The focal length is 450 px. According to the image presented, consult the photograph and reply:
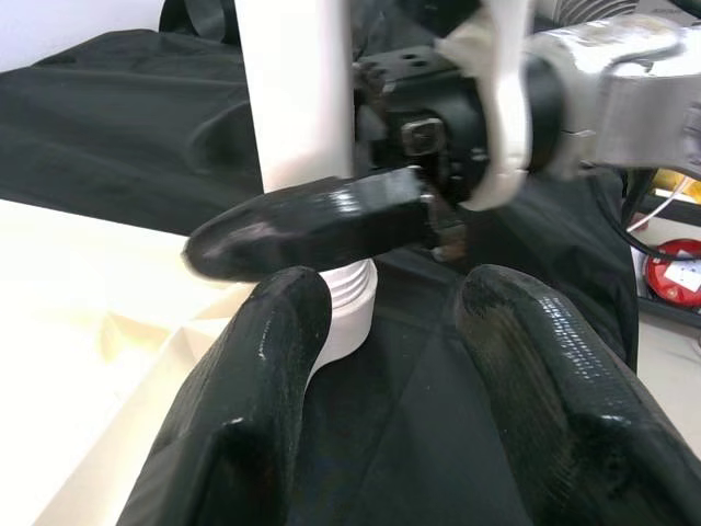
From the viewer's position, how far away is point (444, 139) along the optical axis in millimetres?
143

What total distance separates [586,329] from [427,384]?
0.600 feet

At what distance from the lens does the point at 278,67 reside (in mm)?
147

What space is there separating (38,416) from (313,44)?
0.678ft

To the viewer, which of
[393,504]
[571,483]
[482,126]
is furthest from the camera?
[393,504]

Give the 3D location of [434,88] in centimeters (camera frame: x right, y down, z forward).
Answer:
(2.6, -5.6, 14.2)

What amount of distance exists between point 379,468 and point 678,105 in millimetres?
189

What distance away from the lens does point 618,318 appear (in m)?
0.279

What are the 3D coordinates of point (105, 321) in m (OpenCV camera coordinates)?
(-0.130, 0.030, 0.234)

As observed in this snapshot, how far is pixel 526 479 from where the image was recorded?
0.221 ft

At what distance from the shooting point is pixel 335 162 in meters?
0.165

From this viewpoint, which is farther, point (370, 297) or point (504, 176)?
point (370, 297)

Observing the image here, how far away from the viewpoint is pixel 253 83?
0.155m

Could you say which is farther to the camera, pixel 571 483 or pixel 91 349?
pixel 91 349

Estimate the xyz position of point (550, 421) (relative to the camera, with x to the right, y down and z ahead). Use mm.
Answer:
(27, 22, 62)

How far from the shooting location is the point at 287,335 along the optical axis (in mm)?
74

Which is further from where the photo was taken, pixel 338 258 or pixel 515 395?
pixel 338 258

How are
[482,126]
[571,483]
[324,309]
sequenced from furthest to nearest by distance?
[482,126] > [324,309] > [571,483]

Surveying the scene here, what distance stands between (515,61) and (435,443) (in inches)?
6.69

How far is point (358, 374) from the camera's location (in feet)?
0.819

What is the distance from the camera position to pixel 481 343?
0.087 m

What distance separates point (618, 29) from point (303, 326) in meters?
0.159

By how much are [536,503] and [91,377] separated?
0.733 ft
